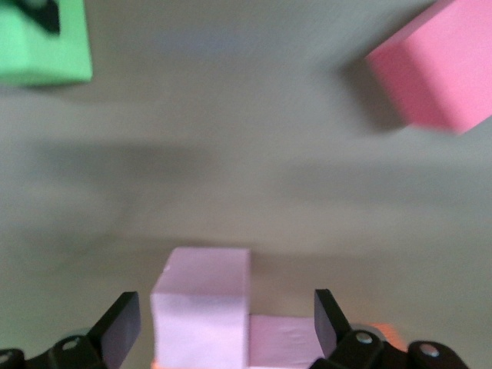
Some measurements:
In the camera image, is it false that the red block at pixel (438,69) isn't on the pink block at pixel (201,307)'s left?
no

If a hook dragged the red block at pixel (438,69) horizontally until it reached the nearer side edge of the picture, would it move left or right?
right

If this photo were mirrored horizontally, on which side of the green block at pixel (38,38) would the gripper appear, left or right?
left

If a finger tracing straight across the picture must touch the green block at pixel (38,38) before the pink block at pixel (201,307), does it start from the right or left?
left

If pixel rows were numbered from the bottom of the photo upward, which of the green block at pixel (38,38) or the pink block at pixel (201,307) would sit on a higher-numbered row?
the green block

